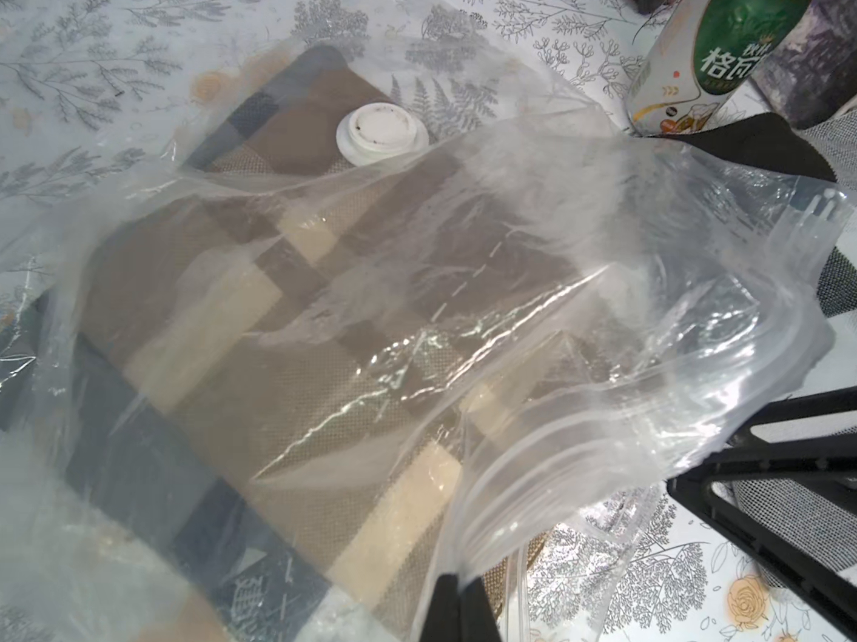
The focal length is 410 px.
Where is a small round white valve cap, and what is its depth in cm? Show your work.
Position in the image: (379, 132)
Edge pixels: (336, 143), (419, 119)
Span in pixels = √((419 - 336)² + (143 - 119)²) = 86 px
Real span ≈ 6.2 cm
Depth = focal length · real span / span in pixels = 410 · 6.2 / 86 = 29.6 cm
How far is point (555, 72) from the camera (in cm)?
33.9
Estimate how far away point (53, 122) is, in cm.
27.8
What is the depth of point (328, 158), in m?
0.29
